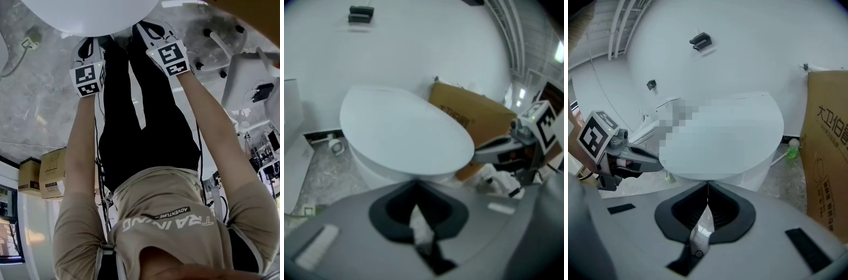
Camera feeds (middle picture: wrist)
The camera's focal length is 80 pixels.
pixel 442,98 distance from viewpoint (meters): 0.74
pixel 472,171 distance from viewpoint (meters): 0.59
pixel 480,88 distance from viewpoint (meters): 0.57
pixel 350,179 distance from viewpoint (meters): 0.38
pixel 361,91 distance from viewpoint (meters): 0.28
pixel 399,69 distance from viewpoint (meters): 0.56
